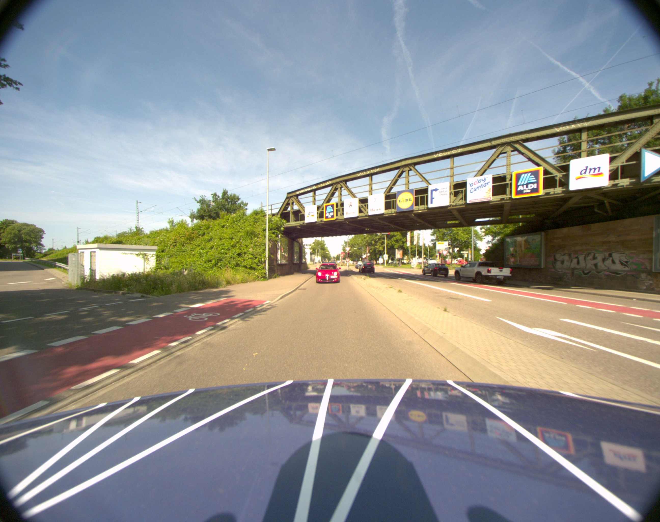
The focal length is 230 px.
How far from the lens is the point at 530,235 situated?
19002 millimetres

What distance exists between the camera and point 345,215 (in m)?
19.1

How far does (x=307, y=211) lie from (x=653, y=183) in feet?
65.2

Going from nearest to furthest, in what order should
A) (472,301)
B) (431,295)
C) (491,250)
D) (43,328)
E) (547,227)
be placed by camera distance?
1. (43,328)
2. (472,301)
3. (431,295)
4. (547,227)
5. (491,250)

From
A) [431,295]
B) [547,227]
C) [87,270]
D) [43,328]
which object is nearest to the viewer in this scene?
[43,328]

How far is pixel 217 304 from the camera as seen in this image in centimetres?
884

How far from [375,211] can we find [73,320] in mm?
16204

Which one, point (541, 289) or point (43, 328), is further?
point (541, 289)

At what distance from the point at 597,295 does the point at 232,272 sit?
857 inches

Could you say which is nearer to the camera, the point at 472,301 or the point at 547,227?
the point at 472,301

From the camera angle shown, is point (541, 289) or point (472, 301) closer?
point (472, 301)

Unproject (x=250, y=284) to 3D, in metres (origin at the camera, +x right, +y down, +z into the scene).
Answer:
(-5.32, 1.35, 15.21)

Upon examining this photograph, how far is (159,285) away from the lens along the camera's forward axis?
34.2 feet

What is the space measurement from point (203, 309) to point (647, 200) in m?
22.0

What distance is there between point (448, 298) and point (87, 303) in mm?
14552

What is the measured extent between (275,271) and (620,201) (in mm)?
23379

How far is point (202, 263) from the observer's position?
17.7 metres

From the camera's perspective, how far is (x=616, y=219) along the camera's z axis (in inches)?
587

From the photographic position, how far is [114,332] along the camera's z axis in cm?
539

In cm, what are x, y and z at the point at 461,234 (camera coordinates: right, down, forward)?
(2908, -657, 5172)

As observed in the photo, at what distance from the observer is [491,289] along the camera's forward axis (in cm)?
1590

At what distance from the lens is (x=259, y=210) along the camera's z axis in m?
24.5

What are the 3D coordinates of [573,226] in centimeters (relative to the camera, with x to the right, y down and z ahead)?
(1834, -277, 1756)
